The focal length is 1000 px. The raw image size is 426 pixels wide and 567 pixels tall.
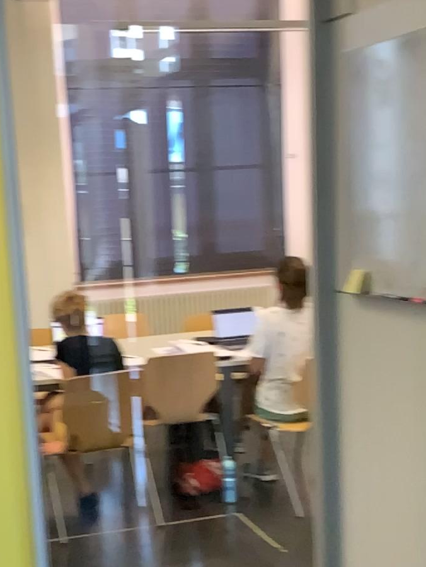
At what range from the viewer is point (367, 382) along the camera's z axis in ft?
10.7

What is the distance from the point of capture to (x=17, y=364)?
125 inches

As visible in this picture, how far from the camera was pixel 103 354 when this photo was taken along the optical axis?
4.77 metres

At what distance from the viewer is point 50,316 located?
15.4ft

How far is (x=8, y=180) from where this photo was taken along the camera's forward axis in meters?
3.08

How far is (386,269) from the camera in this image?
3.07 metres

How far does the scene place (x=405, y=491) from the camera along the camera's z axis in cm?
307
